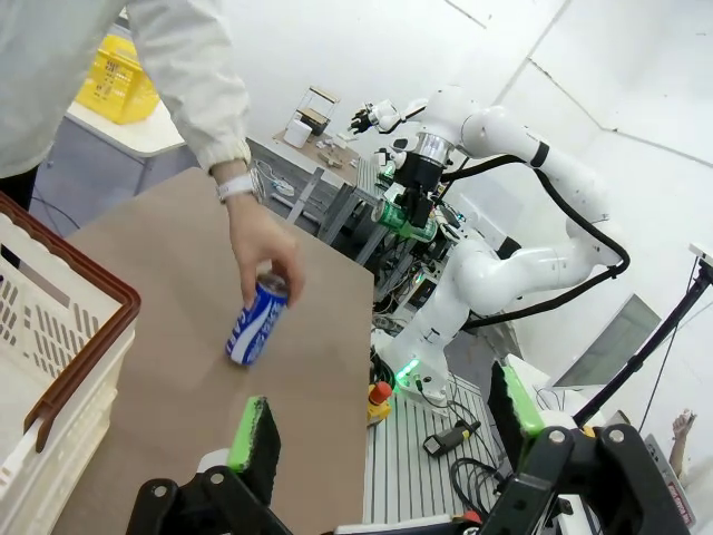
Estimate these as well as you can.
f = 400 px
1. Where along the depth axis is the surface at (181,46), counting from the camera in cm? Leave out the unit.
41.6
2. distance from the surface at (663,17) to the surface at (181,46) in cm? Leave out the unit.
428.7
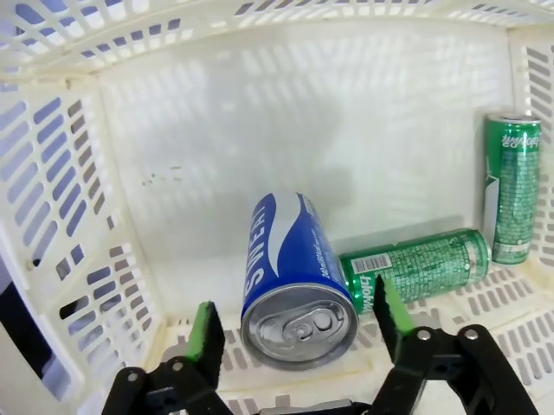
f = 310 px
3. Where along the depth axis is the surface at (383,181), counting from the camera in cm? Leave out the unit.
24.1
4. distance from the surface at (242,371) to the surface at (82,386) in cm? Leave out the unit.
12.0
